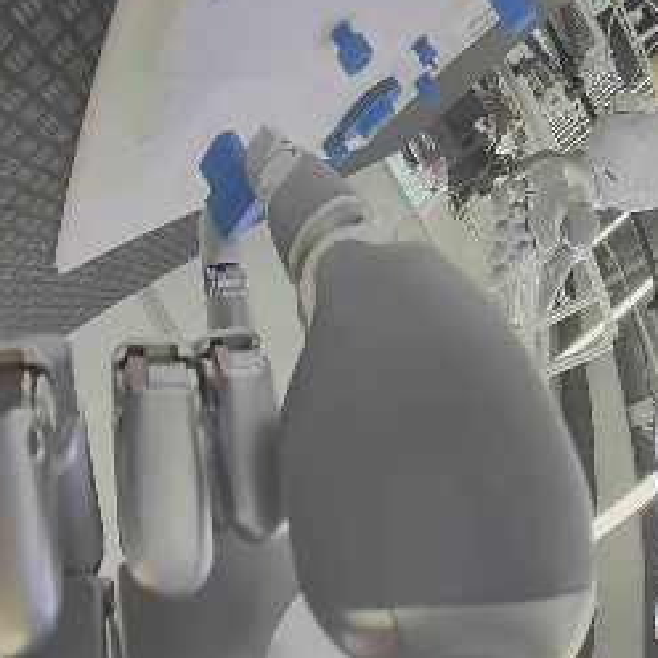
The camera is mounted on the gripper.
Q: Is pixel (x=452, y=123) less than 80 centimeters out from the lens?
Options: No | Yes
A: No
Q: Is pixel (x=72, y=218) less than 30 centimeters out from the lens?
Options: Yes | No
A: Yes
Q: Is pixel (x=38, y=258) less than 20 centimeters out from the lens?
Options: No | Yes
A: Yes
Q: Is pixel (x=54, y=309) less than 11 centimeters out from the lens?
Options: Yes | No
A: No
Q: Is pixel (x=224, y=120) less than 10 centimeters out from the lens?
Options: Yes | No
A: No
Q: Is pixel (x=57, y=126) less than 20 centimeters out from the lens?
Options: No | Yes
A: Yes
